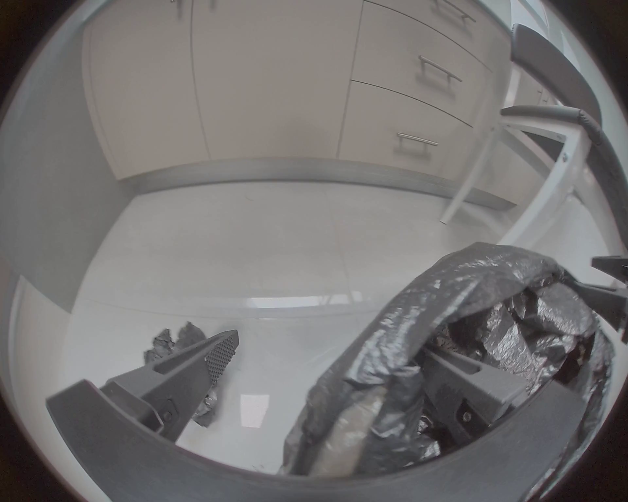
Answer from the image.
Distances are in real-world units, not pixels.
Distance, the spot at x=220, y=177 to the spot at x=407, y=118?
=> About 24.6 inches
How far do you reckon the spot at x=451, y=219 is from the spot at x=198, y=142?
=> About 35.5 inches
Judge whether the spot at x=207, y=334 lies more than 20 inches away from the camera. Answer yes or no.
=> No
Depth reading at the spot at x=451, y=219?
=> About 21.6 inches
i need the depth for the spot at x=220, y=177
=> About 20.5 inches
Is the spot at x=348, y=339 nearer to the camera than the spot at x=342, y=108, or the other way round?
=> The spot at x=348, y=339
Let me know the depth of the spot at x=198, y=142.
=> About 14.3 inches
